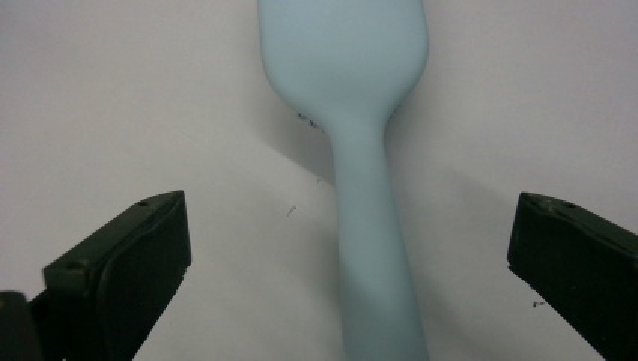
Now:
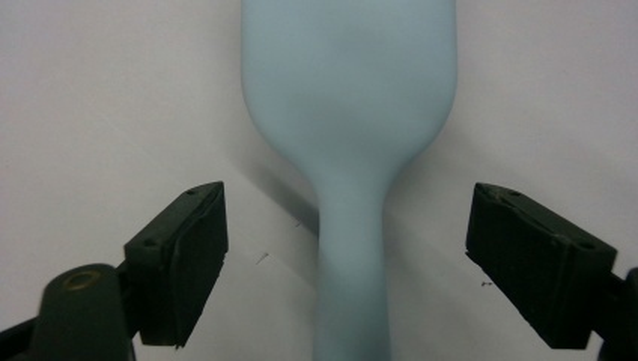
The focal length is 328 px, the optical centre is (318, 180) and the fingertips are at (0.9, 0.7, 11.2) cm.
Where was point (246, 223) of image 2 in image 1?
[274, 184]
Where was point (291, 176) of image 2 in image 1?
[309, 141]
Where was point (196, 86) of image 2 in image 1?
[228, 85]
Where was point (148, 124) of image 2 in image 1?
[192, 118]
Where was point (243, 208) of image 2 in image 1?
[270, 172]
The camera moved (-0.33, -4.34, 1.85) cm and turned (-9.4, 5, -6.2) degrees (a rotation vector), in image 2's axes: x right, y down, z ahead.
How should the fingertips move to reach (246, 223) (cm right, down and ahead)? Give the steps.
Match in image 1: (274, 184)
Lens distortion: small
Without the rotation = (274, 184) rotated by (9.4, -5, 6.2) degrees = (246, 123)
Parallax in y = 123 - 223 = -100 px
Pixels from centre = 123 - 180 = -57 px
Depth = (focal length · move down - pixels from centre · move ahead) / parallax = (328 · (-4.34) - (-57) · 1.85) / (-100) = (-1423.52 - (-105.45)) / (-100) = -1318.07 / (-100) = 13.2 cm
Right of the camera = (x - centre x) · depth / focal length = (246 - 318) · 13.2 / 328 = -2.9 cm
Down from the camera = (y - centre y) · depth / focal length = (223 - 180) · 13.2 / 328 = 1.7 cm
Offset = (right, down, depth) - fingertips = (-2.9, 1.7, 13.2) - (0.9, 0.7, 11.2) = (-3.8, 1.0, 2.0) cm
Between the fingers? no
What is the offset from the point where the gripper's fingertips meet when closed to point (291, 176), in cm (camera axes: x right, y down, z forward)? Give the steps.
Match in image 1: (309, 141)
Lens distortion: small
Without the rotation = (309, 141) rotated by (9.4, -5, 6.2) degrees = (287, 82)
Parallax in y = 82 - 176 = -94 px
Pixels from centre = 82 - 180 = -98 px
Depth = (focal length · move down - pixels from centre · move ahead) / parallax = (328 · (-4.34) - (-98) · 1.85) / (-94) = (-1423.52 - (-181.3)) / (-94) = -1242.22 / (-94) = 13.2 cm
Right of the camera = (x - centre x) · depth / focal length = (291 - 318) · 13.2 / 328 = -1.1 cm
Down from the camera = (y - centre y) · depth / focal length = (176 - 180) · 13.2 / 328 = -0.2 cm
Offset = (right, down, depth) - fingertips = (-1.1, -0.2, 13.2) - (0.9, 0.7, 11.2) = (-2.0, -0.9, 2.0) cm
Between the fingers? no
